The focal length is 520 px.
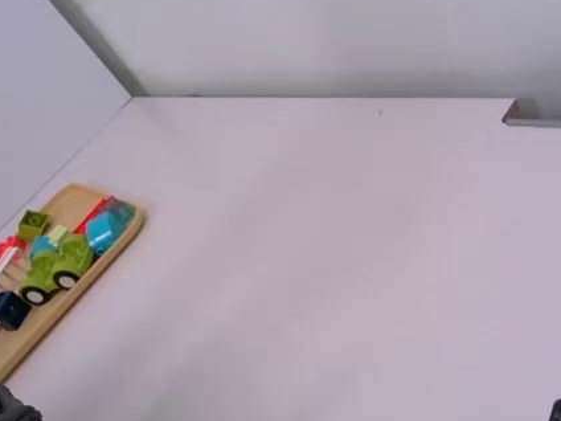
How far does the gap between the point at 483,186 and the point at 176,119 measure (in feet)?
1.668

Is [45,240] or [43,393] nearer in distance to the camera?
[43,393]

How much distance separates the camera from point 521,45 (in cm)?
39.8

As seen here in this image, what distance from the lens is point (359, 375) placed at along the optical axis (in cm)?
30.6

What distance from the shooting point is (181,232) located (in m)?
0.533

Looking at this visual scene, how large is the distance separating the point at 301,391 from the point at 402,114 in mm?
272

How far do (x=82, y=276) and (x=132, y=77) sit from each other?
0.496 metres

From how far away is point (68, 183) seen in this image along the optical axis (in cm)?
82.1

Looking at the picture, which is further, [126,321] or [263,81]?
[263,81]

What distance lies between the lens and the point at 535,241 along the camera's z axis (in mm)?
308

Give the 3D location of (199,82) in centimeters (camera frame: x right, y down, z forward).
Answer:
(-12.2, -19.0, 79.2)

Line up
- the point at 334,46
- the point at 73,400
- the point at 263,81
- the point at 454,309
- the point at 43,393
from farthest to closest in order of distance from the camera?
the point at 263,81 → the point at 334,46 → the point at 43,393 → the point at 73,400 → the point at 454,309

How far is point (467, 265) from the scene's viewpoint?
12.65 inches

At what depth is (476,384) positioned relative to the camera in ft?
0.868

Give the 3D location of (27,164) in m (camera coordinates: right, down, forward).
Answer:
(-0.407, -0.073, 0.843)

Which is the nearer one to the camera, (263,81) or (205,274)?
(205,274)

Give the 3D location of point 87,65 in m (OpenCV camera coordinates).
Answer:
(-0.324, -0.243, 0.891)

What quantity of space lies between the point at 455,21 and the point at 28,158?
0.694m

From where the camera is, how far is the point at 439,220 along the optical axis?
0.360 m

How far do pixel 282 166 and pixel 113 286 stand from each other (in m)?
0.211

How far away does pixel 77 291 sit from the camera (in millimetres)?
542

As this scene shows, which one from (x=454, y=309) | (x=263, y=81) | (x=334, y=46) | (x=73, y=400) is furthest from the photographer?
(x=263, y=81)

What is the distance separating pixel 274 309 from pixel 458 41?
10.45 inches
